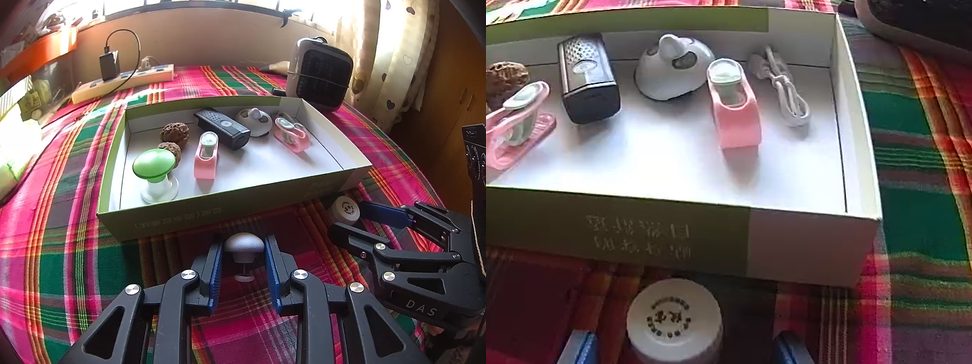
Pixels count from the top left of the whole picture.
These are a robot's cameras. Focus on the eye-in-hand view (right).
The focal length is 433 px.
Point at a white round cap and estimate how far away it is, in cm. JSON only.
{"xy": [676, 327], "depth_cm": 11.7}
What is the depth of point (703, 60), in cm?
20.2
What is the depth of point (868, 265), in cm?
14.3
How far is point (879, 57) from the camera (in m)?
0.234
